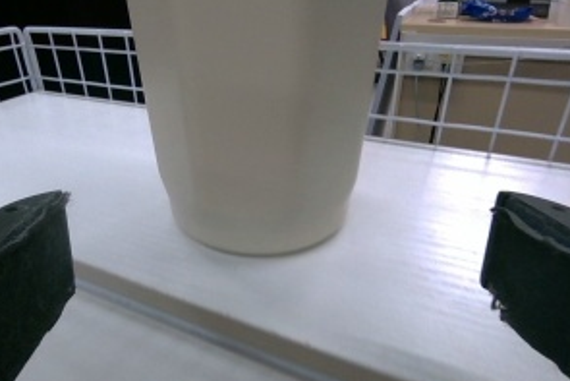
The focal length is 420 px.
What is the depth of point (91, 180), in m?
0.191
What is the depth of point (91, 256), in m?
0.141
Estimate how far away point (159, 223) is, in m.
0.158
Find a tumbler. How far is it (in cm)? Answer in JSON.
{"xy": [257, 91], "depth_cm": 10.9}
